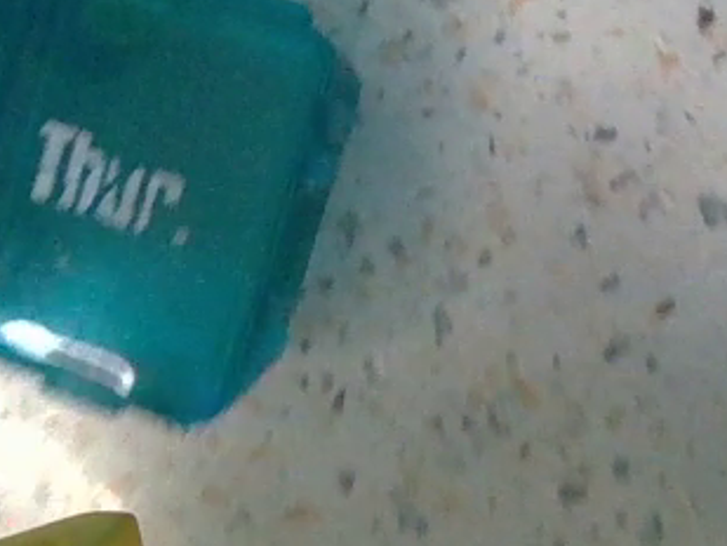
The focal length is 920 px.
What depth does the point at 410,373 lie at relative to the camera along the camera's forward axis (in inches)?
4.13

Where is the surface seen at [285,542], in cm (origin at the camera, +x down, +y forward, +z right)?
(3.1, 10.9, -0.9)

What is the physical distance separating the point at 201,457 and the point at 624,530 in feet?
0.16

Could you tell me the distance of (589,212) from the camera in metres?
0.10

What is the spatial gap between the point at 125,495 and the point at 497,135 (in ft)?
0.20

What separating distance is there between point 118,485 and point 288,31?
0.190ft

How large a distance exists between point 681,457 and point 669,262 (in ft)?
0.07

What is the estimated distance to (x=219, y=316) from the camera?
0.285ft

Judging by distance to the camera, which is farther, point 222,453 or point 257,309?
point 222,453

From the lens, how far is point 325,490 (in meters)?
0.11

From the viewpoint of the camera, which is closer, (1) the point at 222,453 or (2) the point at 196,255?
(2) the point at 196,255

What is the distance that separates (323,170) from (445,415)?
32 millimetres

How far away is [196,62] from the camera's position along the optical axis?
0.280 feet

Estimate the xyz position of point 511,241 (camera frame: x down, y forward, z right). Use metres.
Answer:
(-0.004, 0.102, 0.017)

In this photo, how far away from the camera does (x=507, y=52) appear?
10.0cm

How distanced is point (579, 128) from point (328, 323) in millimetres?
36

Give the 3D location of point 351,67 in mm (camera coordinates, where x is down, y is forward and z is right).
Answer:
(-23, 103, -1)

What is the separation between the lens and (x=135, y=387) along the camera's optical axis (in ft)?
0.29

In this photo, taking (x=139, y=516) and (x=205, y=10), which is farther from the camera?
(x=139, y=516)

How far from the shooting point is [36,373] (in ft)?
0.30

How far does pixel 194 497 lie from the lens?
0.11 meters
